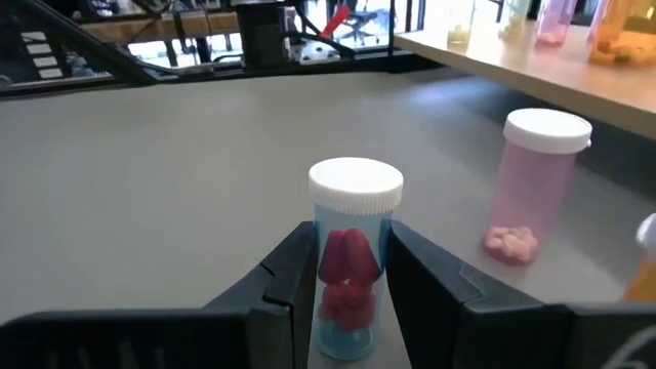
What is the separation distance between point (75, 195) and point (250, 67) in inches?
10.14

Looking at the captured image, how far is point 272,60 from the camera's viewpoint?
400 millimetres

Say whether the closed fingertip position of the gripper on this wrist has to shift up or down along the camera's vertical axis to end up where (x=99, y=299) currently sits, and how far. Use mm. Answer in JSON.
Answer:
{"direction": "down", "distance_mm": 28}

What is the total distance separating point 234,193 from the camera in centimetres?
19.5

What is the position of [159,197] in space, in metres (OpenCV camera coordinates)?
(-0.096, 0.008, 0.195)

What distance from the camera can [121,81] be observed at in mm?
386

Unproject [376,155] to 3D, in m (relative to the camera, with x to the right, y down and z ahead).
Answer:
(0.037, -0.020, 0.227)

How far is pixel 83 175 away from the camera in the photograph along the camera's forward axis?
221 mm

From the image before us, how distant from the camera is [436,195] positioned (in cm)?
18.4

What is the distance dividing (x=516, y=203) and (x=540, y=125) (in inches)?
1.40

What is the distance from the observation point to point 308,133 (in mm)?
261

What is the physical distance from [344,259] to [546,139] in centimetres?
8.3

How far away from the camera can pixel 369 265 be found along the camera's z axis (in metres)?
0.10

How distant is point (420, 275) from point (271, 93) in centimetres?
30.7

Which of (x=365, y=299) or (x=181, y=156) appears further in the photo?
(x=181, y=156)

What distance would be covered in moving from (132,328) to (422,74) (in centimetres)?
40.8

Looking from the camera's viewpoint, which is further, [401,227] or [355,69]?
[355,69]

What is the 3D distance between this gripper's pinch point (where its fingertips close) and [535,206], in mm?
82

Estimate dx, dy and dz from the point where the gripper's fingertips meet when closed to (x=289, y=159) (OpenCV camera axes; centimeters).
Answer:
(-3.3, -3.5, 11.7)

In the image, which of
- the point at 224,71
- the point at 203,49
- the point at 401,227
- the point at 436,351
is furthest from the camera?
the point at 203,49

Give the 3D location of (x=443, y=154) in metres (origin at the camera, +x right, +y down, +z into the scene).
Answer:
(0.081, -0.020, 0.224)

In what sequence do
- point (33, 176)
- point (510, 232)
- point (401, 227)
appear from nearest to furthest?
1. point (401, 227)
2. point (510, 232)
3. point (33, 176)

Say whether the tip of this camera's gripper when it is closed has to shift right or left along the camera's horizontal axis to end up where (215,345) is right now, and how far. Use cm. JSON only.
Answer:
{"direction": "left", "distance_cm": 2.2}

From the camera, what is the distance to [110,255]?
0.15 meters

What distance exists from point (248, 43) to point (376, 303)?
1.187ft

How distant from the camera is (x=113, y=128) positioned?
0.29m

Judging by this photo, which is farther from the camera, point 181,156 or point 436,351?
point 181,156
